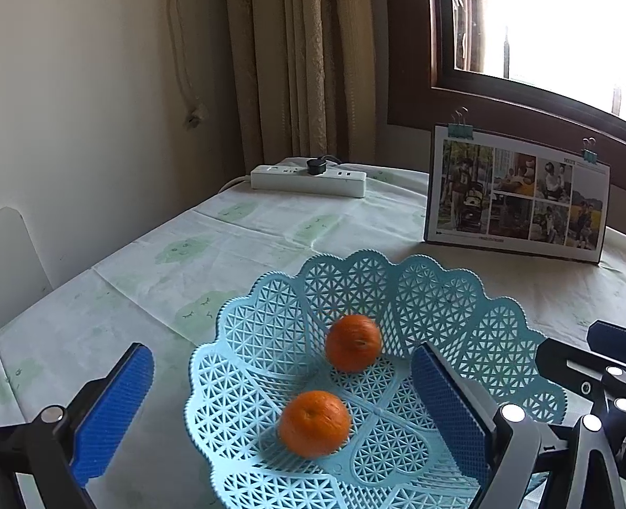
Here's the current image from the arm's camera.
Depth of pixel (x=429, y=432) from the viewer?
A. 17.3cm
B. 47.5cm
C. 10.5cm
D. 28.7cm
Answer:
A
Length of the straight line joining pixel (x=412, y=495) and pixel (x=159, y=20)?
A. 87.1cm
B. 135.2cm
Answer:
A
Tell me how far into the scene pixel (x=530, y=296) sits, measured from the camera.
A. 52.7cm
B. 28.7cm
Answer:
B
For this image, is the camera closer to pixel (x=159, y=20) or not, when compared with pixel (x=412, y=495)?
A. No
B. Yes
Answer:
A
